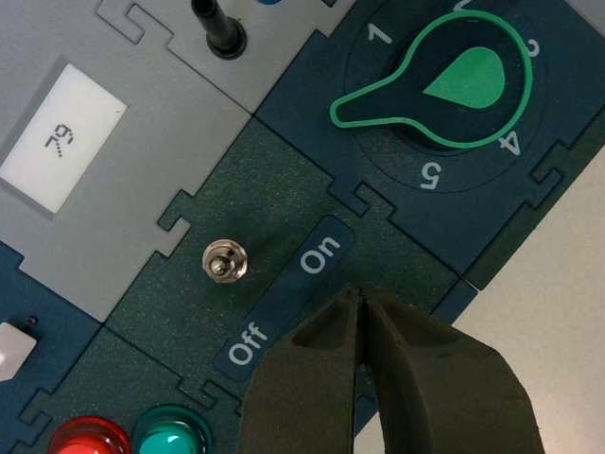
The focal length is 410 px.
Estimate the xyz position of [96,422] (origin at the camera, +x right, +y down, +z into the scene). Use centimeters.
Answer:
(-8.3, 7.9, 17.1)

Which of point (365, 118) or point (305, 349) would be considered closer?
point (305, 349)

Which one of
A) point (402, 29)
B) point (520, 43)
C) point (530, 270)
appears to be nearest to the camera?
point (520, 43)

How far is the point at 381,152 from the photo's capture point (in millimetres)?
150

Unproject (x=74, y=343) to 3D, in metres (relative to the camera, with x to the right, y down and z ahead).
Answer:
(-0.089, 0.046, 0.167)

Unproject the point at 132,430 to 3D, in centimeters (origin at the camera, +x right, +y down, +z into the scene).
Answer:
(-6.9, 8.4, 17.2)

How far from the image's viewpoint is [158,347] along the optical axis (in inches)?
6.55

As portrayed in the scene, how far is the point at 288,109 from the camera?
0.149m

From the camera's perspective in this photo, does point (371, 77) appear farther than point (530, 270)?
No

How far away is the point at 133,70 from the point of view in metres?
0.149

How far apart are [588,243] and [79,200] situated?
0.273 m

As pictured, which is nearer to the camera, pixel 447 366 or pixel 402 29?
pixel 447 366

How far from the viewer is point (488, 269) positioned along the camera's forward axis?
6.14 inches

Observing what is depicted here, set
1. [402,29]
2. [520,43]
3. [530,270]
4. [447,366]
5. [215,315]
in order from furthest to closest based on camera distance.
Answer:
[530,270] > [215,315] > [402,29] > [520,43] > [447,366]

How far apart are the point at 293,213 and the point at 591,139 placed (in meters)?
0.116

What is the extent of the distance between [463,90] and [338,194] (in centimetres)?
5.6

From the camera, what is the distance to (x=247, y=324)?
0.164m

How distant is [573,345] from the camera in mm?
252

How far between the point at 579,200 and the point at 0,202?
0.290 m

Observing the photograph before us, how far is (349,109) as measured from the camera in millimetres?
129

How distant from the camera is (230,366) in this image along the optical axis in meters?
0.167

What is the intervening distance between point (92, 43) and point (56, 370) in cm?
12.6

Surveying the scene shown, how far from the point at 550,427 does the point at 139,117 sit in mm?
308
